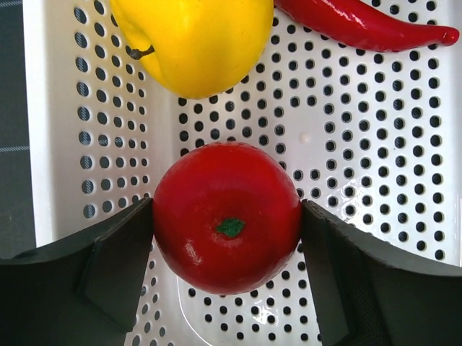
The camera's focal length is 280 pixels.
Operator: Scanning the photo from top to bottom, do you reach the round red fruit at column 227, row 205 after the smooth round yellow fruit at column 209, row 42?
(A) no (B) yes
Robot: (B) yes
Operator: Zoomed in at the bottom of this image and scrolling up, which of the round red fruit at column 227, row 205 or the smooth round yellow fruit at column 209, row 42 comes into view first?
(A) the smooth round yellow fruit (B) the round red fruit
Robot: (B) the round red fruit
